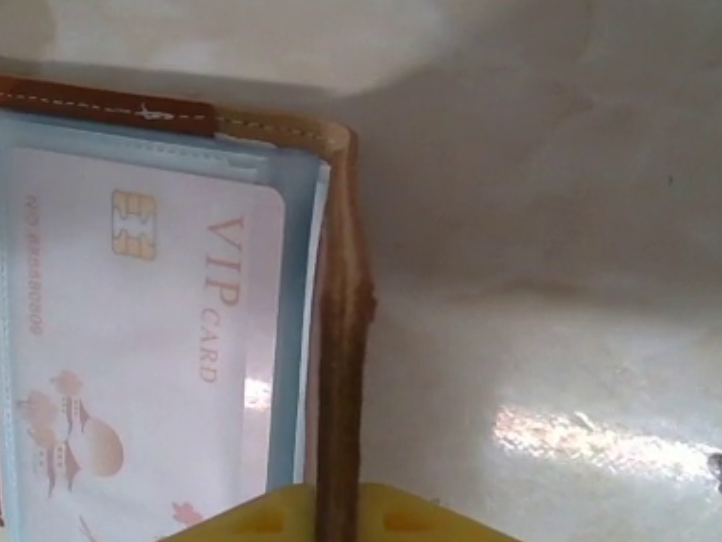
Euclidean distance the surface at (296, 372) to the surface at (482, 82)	0.06 m
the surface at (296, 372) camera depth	0.13 m
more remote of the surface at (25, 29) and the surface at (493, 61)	the surface at (25, 29)
